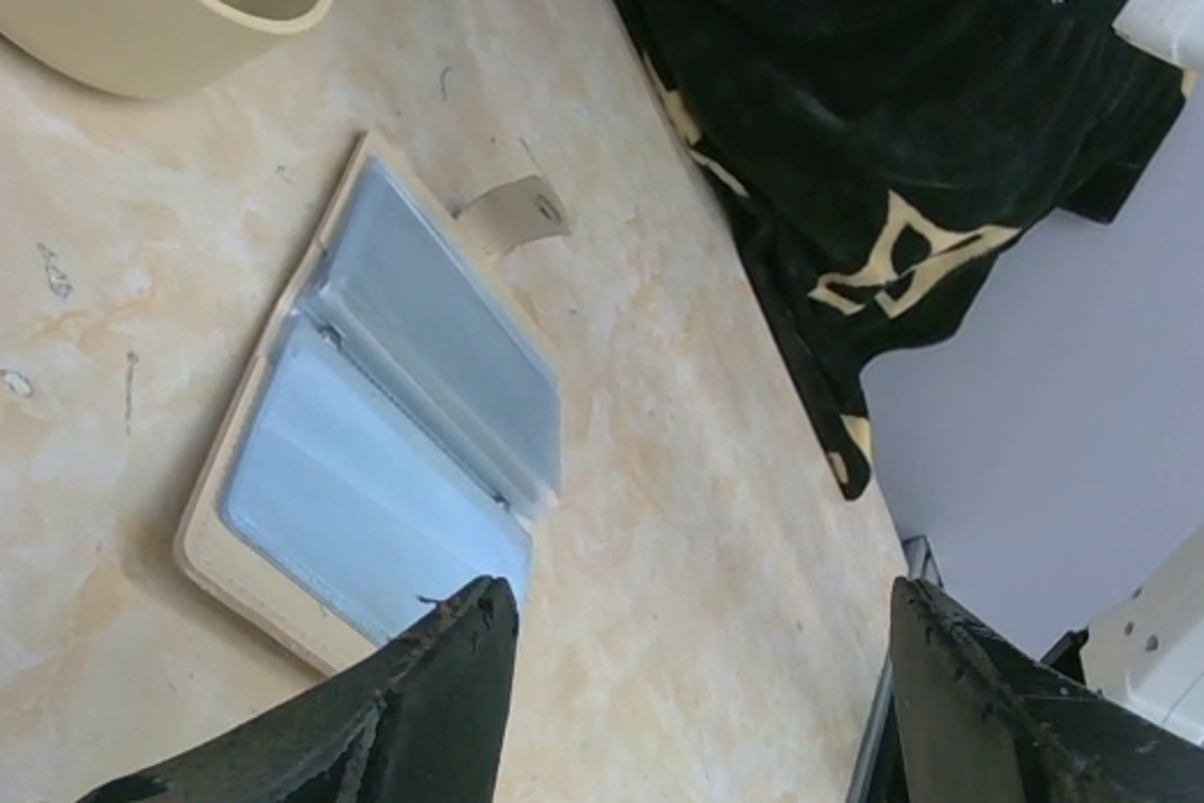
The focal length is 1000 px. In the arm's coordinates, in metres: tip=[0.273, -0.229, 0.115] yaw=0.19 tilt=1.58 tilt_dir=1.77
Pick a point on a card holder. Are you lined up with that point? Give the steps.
Card holder: at (384, 423)
Where the gripper would land if it went straight down: (224, 755)
Gap right in the image ≈ 0.008 m
Gap up in the image ≈ 0.091 m
Image right, in the arm's axes = (cos(yaw), sin(yaw)) = (cos(0.19), sin(0.19)) = (0.982, 0.189)
Image up, in the arm's axes = (-sin(yaw), cos(yaw)) = (-0.189, 0.982)
Move = gap right × image right + gap up × image up = 0.008 × (0.982, 0.189) + 0.091 × (-0.189, 0.982) = (-0.009, 0.091) m
New position = tip + move = (0.273, -0.229) + (-0.009, 0.091) = (0.264, -0.138) m
Distance to move = √((-0.009)² + 0.091²) = 0.091 m
Lined up (within 0.02 m)? 0.091 ≥ 0.02, so no
